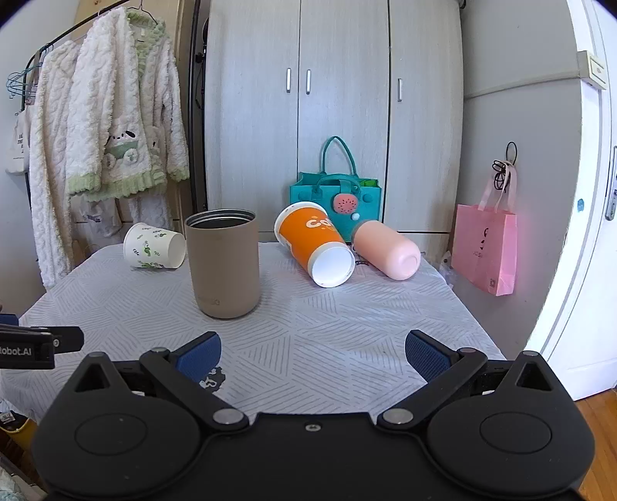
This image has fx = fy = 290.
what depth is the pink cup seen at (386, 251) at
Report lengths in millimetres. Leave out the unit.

381

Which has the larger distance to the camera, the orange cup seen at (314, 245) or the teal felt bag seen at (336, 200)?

teal felt bag

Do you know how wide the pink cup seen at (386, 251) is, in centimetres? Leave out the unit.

6.0

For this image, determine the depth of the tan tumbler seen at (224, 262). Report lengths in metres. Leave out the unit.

0.264

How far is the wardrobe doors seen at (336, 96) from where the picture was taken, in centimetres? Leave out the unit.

93.4

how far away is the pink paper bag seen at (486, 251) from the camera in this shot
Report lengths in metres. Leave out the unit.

0.832

